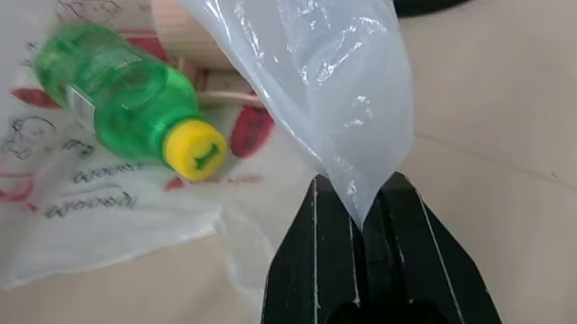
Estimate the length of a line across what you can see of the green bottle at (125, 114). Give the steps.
Actual size: about 5.2 cm
Endpoints: (106, 147), (159, 60)
Size in pixels = sqrt((159 - 106)^2 + (147 - 60)^2) = 102 px
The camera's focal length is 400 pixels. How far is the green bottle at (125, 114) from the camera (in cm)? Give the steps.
Depth = focal length * actual size / size in pixels = 400 * 5.2 / 102 = 20.4 cm
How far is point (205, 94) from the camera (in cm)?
24.3
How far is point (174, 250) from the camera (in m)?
0.195
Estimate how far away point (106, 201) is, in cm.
22.0
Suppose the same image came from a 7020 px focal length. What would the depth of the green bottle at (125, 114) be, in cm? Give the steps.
Depth = focal length * actual size / size in pixels = 7020 * 5.2 / 102 = 357.9 cm
